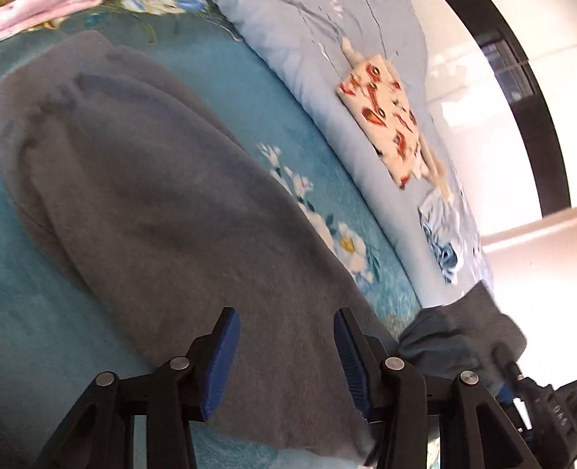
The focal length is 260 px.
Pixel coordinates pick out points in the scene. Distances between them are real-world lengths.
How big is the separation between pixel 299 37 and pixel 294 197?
0.978 feet

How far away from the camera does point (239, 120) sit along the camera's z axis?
303 mm

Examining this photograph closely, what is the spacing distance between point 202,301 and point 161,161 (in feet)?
0.377

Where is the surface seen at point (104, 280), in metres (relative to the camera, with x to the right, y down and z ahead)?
(-0.128, 0.031, 0.146)

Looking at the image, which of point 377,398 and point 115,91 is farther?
point 115,91

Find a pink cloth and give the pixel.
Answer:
[38,1]

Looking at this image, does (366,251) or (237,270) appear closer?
(237,270)

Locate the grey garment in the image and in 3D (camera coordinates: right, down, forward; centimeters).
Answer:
[161, 200], at (-9.8, -2.7, 18.4)

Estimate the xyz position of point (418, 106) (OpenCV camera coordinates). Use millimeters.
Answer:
(531, -525, 876)

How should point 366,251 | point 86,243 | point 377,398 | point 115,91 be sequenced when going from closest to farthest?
1. point 377,398
2. point 86,243
3. point 115,91
4. point 366,251

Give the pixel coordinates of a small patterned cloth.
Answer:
[385,116]

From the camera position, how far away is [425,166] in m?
0.591

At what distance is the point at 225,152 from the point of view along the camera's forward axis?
218 millimetres

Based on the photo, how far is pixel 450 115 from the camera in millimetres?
1254

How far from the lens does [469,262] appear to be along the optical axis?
2.757ft

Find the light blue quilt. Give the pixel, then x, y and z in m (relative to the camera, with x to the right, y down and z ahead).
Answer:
(292, 27), at (0.009, -0.365, 0.352)

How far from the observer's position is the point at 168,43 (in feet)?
0.838

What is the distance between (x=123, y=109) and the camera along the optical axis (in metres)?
0.171

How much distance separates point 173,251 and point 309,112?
29.6cm

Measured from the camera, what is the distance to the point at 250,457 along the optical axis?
0.607 ft

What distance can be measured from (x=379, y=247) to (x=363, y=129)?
0.201 m
